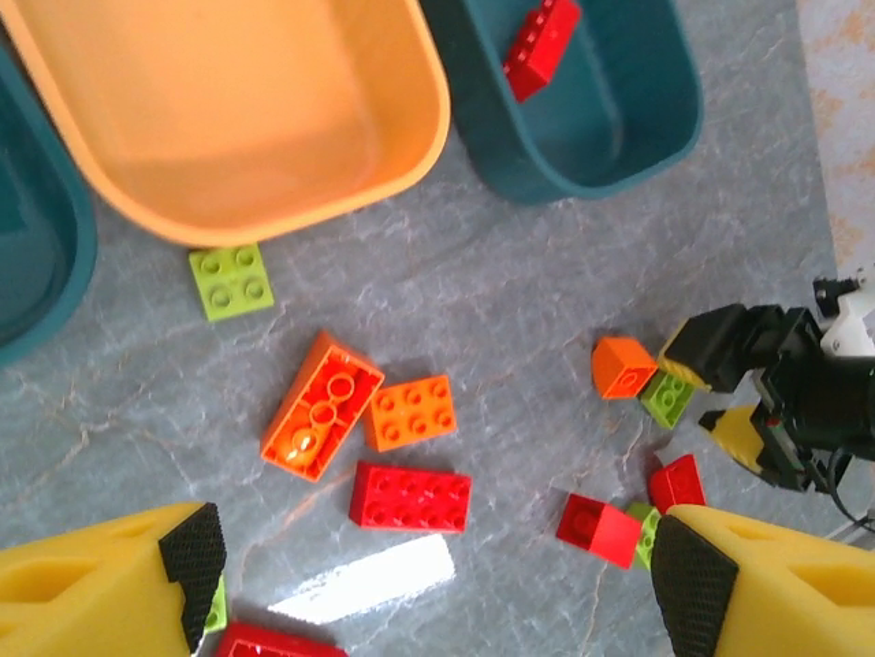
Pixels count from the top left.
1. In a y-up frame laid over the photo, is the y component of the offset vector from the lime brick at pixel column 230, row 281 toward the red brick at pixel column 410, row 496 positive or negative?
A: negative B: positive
A
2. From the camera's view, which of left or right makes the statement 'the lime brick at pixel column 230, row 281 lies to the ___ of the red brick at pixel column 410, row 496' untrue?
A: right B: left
A
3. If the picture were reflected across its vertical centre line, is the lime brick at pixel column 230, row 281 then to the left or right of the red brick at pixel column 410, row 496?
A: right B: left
A
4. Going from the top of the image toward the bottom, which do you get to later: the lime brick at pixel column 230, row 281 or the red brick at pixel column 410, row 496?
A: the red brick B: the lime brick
A
